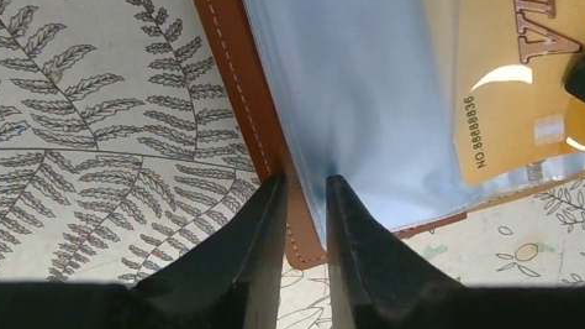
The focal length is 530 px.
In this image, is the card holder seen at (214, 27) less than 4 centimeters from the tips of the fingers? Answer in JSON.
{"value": false}
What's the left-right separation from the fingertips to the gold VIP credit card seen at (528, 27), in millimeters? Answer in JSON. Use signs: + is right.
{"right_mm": 55}
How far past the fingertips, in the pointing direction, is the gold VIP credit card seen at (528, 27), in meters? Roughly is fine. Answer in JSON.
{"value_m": 0.02}
